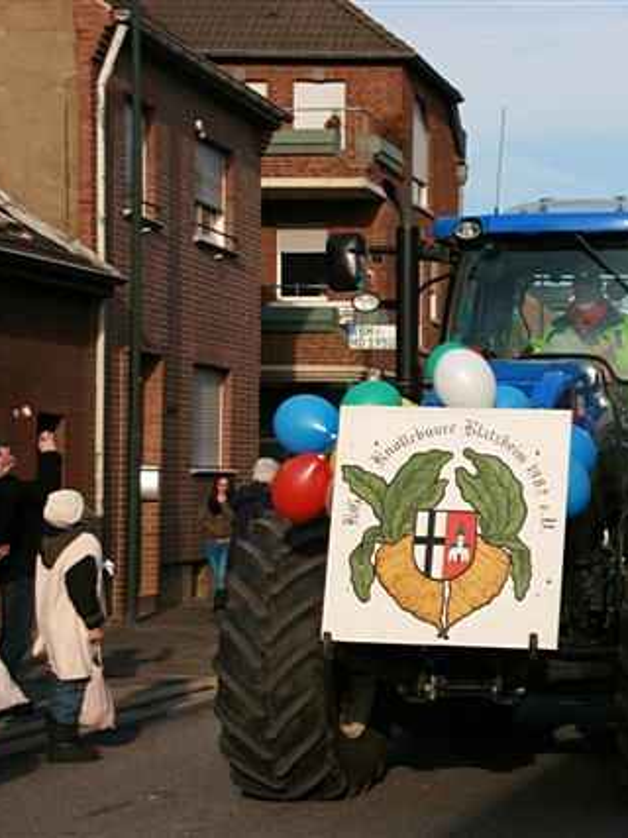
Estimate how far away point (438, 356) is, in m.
8.359
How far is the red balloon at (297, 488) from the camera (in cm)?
786.3
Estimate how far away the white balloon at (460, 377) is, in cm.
779.3
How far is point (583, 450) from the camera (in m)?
7.918
